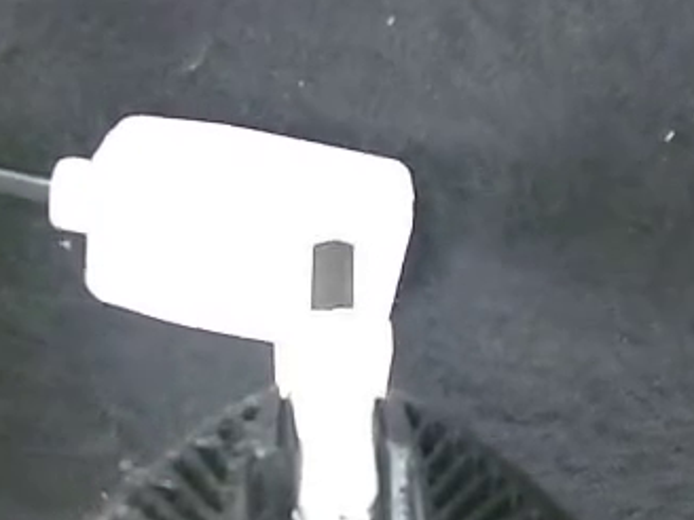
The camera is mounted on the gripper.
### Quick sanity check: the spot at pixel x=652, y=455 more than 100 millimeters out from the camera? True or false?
True

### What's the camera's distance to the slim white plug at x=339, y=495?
124 millimeters

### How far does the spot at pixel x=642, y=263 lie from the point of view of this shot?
163 millimeters

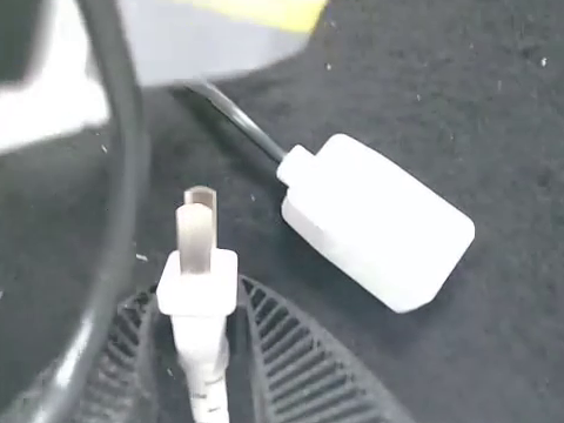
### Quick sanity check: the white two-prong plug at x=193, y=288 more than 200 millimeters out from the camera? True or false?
False

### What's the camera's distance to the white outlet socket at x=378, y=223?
147 millimeters

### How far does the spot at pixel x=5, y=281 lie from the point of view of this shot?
150 millimeters

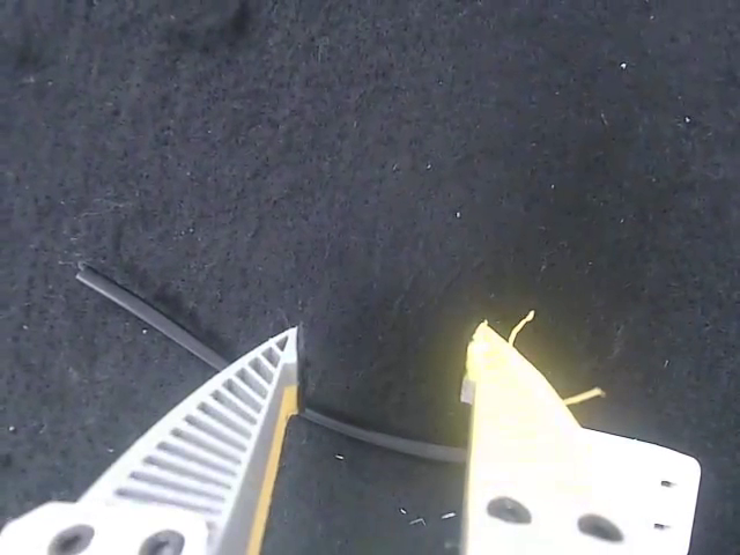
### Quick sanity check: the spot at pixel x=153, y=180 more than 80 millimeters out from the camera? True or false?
True

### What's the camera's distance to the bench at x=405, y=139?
165 millimeters

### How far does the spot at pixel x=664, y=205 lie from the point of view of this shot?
176 millimeters

